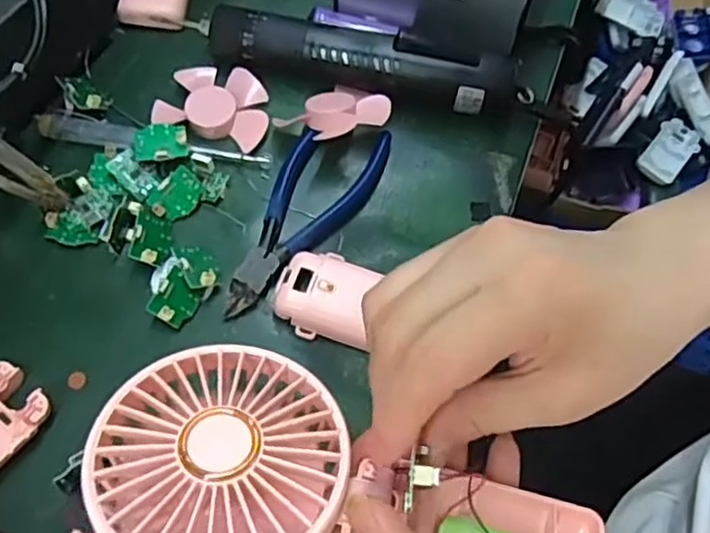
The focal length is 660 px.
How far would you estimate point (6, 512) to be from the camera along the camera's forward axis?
0.317 metres

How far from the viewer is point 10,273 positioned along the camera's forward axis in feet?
1.217

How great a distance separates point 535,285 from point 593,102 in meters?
0.702

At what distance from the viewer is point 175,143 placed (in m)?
0.395

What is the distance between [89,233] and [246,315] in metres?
0.104

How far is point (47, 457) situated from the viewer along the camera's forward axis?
331 millimetres

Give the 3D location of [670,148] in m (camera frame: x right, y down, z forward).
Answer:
(0.378, -0.141, 0.799)

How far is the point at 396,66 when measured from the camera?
42.0cm

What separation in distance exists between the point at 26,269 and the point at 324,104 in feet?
0.648

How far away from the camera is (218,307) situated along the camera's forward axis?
0.367 meters

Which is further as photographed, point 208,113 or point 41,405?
point 208,113

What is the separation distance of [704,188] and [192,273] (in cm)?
26.3

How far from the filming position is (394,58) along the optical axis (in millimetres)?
417

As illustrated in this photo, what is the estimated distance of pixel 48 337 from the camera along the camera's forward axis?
1.176 ft

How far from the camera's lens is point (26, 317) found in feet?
1.188

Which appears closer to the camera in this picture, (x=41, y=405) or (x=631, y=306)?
(x=631, y=306)

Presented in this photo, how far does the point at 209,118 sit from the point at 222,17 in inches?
2.80

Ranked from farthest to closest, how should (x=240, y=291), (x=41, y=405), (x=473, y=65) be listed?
(x=473, y=65) > (x=240, y=291) > (x=41, y=405)

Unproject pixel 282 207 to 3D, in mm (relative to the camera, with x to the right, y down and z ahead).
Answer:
(-43, -35, 390)

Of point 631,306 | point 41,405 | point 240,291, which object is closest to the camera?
point 631,306

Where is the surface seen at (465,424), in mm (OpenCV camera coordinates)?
(40, 57, 238)

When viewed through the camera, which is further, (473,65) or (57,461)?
(473,65)

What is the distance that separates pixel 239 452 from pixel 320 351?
141 mm
